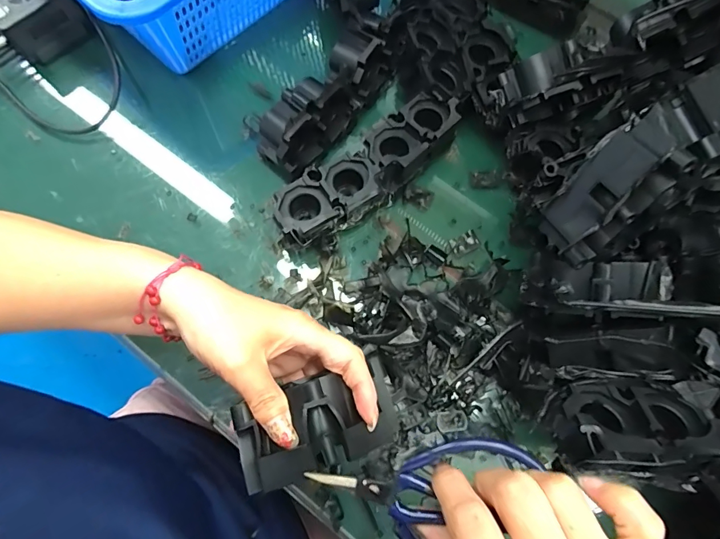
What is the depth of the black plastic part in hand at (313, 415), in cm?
25.0
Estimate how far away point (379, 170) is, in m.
0.374
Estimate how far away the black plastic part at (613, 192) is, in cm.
30.3
